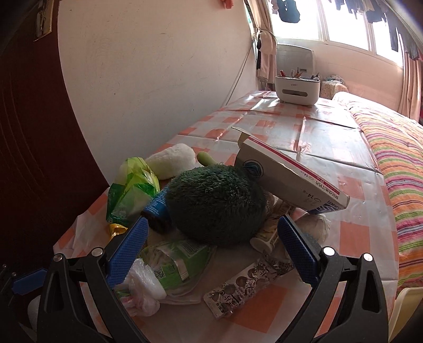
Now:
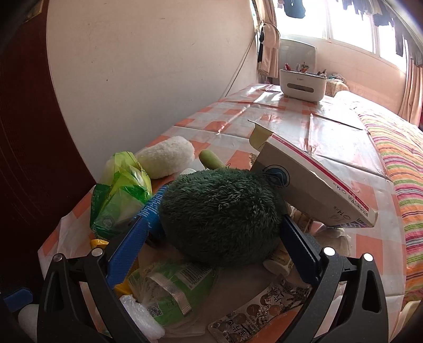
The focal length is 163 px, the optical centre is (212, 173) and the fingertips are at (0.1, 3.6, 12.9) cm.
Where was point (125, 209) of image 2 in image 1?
[138, 202]
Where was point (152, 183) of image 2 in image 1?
[160, 183]
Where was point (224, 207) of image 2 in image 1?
[209, 190]
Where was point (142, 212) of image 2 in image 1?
[152, 203]
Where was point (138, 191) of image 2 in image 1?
[148, 187]
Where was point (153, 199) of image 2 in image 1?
[160, 193]
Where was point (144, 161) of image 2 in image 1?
[152, 164]
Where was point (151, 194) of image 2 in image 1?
[159, 190]
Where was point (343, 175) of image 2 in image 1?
[329, 170]
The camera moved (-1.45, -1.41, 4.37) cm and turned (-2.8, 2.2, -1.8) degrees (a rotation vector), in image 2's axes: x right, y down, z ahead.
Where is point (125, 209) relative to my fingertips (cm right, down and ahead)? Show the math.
Same point in image 1: (138, 202)
Lens distortion: too large to triangulate
Depth ≈ 16.9 cm
Right of the camera ≈ -10.1 cm
Down from the camera ≈ 4.2 cm
From the fingertips = (right, down, depth) - fingertips = (-10.1, 4.2, 16.9) - (0.1, 3.6, 12.9) = (-10.2, 0.6, 4.0) cm
If I closed now, would that point be between the fingertips? no
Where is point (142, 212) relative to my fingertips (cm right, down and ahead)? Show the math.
Same point in image 1: (152, 203)
Lens distortion: small
Without the rotation = (152, 203) rotated by (2.8, -2.2, 1.8) degrees = (144, 193)
Disparity in y = 193 - 212 = -19 px
Pixels from centre = 193 - 173 = 20 px
Depth = (focal length × move down - pixels from centre × move ahead) / disparity = (163 × (-1.41) - 20 × 4.37) / (-19) = (-229.83 - 87.4) / (-19) = -317.23 / (-19) = 16.7 cm
Right of the camera ≈ -7.8 cm
Down from the camera ≈ 4.4 cm
From the fingertips = (right, down, depth) - fingertips = (-7.8, 4.4, 16.7) - (0.1, 3.6, 12.9) = (-7.9, 0.8, 3.8) cm
If I closed now, would that point be between the fingertips? no
